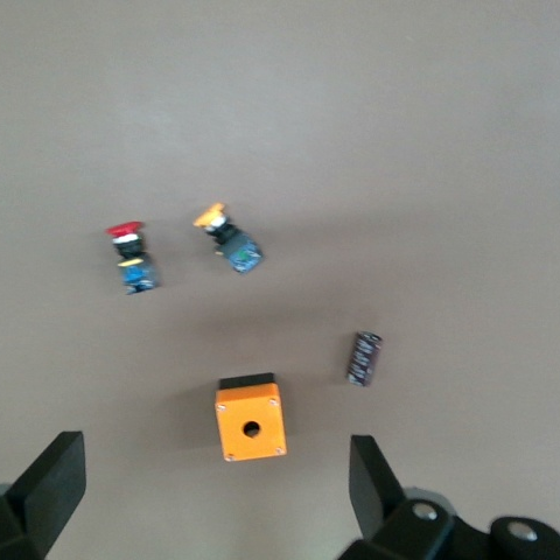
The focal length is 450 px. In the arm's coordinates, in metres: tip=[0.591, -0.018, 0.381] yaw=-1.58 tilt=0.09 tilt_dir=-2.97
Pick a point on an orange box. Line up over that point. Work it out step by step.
Orange box: at (246, 401)
Spot straight below the gripper: (233, 270)
Error right in the picture ≈ 0.012 m
Error up in the picture ≈ -0.150 m
Picture right, in the arm's axes = (cos(yaw), sin(yaw)) = (cos(-1.58), sin(-1.58)) = (-0.009, -1.000)
Picture up, in the arm's axes = (-sin(yaw), cos(yaw)) = (1.000, -0.009)
Move = error right · picture right + error up · picture up = 0.012 · (-0.009, -1.000) + (-0.150) · (1.000, -0.009) = (-0.150, -0.011) m
Goal = tip + move = (0.591, -0.018) + (-0.150, -0.011) = (0.441, -0.029) m
Distance to move = √((-0.150)² + (-0.011)²) = 0.150 m
Already lined up (within 0.02 m)? 0.150 ≥ 0.02, so no
